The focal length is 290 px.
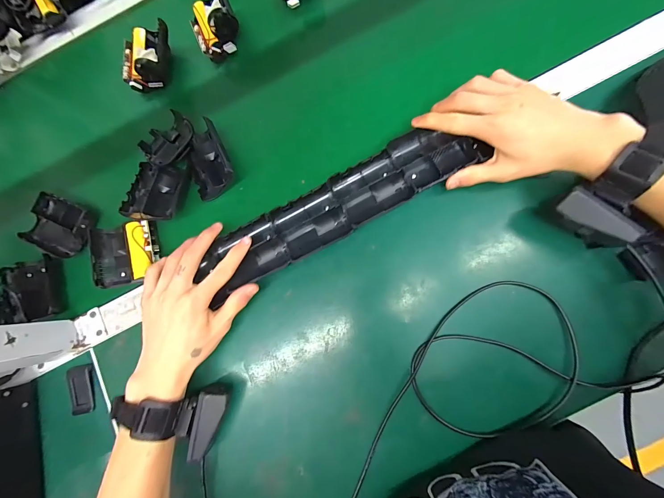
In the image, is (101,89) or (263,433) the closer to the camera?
(263,433)

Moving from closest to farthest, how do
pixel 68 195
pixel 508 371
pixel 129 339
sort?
1. pixel 508 371
2. pixel 129 339
3. pixel 68 195

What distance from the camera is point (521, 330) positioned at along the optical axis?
12.38 inches

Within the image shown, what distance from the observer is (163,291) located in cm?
30.3

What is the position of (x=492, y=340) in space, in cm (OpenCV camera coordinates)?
(17.5, 9.9, 31.3)

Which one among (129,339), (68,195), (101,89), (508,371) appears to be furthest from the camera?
(101,89)

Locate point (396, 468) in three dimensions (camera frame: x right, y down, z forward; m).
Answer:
(0.068, 0.231, 0.303)

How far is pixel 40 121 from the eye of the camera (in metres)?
0.576

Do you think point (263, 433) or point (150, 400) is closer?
point (150, 400)

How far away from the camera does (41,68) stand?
473mm

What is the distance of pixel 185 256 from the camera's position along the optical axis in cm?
31.1

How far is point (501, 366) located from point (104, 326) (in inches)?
18.72

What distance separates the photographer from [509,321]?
0.316 meters

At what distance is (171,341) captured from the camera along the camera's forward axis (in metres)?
0.290

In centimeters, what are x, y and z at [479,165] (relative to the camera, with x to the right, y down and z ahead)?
(15.9, -9.0, 31.0)

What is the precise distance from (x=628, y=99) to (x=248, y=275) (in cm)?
45.8

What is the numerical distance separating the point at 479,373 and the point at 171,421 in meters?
0.324

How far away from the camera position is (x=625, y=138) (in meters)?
0.254

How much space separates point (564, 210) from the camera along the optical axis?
279 mm

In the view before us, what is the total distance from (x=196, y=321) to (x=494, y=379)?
12.69 inches

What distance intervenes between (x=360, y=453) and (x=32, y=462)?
374 millimetres

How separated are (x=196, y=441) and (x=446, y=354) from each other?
0.279m

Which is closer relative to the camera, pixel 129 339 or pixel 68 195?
pixel 129 339
